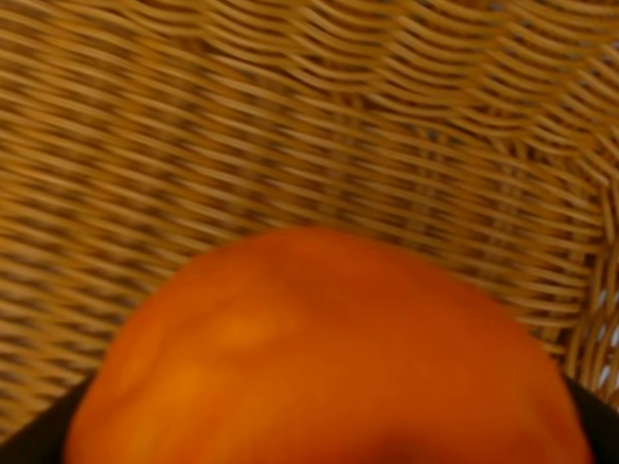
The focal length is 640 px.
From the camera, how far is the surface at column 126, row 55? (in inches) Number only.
7.0
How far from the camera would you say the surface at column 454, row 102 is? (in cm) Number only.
17.9
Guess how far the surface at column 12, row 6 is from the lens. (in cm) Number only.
17.4
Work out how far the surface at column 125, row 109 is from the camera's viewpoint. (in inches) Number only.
7.0
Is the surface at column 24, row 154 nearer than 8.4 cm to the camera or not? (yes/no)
No.
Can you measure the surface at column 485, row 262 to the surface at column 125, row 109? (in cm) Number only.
11.3
